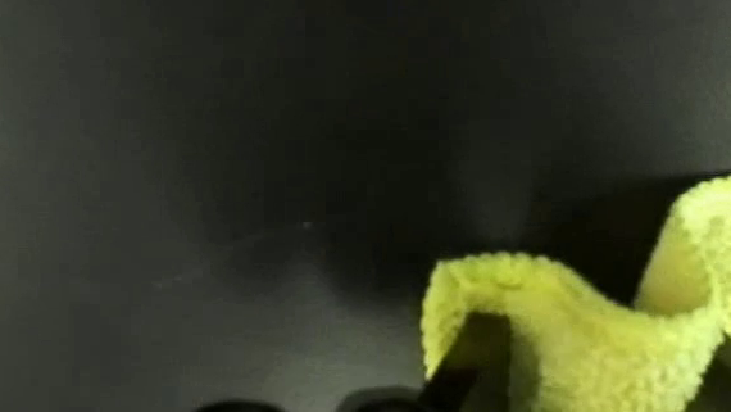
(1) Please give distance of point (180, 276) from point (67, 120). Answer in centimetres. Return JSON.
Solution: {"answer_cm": 3.1}
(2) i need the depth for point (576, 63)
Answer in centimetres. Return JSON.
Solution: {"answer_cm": 14.8}
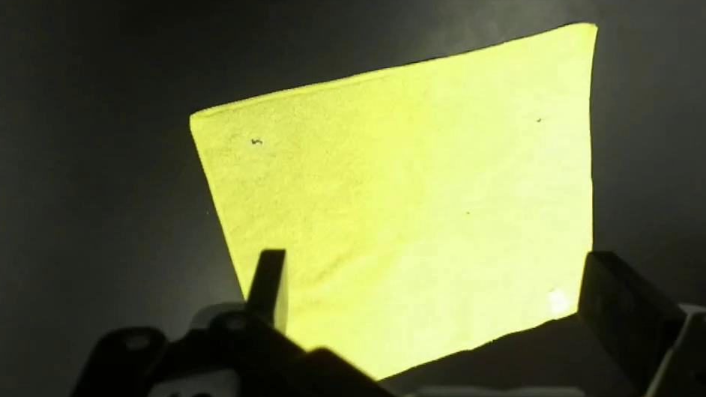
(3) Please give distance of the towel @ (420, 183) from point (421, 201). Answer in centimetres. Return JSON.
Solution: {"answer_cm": 1.7}
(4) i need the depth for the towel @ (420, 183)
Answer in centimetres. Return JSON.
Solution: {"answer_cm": 50.1}
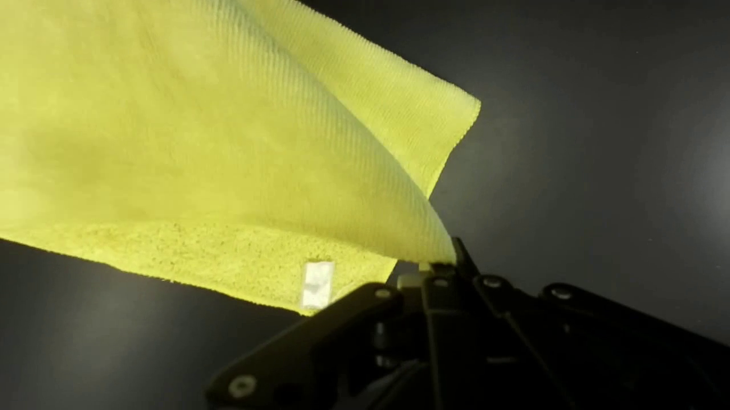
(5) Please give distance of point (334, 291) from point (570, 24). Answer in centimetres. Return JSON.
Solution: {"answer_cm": 19.3}
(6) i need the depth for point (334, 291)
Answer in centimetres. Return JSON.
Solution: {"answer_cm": 22.9}
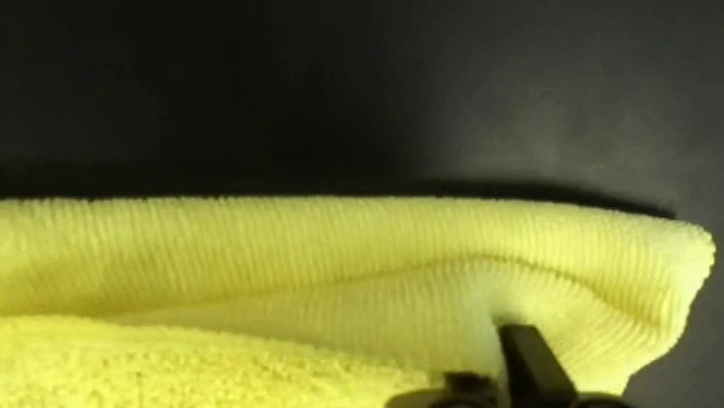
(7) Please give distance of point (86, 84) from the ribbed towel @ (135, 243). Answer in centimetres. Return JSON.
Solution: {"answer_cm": 3.2}
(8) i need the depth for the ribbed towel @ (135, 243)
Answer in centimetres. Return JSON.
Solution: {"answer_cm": 15.6}
